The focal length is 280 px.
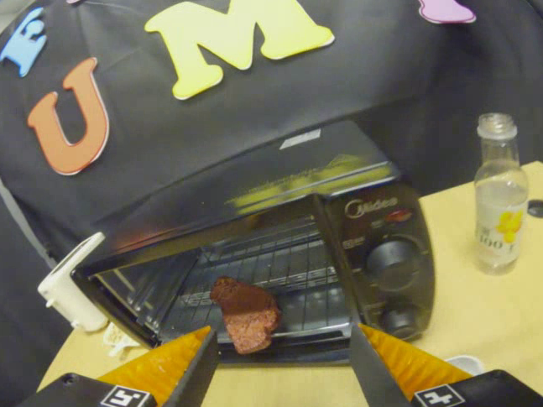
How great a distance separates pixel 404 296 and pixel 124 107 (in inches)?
26.62

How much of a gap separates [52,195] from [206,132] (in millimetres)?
599

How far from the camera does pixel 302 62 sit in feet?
1.528

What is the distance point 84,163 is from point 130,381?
733 mm

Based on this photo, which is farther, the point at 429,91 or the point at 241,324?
the point at 429,91

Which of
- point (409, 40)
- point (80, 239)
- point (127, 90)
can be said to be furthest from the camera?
point (80, 239)

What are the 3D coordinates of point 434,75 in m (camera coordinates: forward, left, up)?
(0.418, -0.328, 0.313)

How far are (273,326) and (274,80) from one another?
48.4 centimetres

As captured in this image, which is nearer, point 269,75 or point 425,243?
point 425,243

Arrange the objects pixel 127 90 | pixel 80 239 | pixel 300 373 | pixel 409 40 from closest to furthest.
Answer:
pixel 300 373 < pixel 409 40 < pixel 127 90 < pixel 80 239

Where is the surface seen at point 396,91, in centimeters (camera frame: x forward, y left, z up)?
(45.4, -24.5, 26.1)

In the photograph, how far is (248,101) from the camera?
510 mm

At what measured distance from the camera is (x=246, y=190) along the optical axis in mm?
210

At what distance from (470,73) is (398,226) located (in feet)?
1.803

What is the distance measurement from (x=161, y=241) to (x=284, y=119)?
1.356 feet

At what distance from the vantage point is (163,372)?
0.282 feet

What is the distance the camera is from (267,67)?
1.565 ft

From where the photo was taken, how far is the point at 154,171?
59.5 cm

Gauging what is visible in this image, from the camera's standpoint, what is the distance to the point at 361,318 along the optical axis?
0.186 meters

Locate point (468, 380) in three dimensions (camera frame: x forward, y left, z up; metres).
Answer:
(0.055, -0.072, -0.071)

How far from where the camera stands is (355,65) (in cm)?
44.9

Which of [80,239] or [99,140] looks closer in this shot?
[99,140]

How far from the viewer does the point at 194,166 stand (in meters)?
0.579
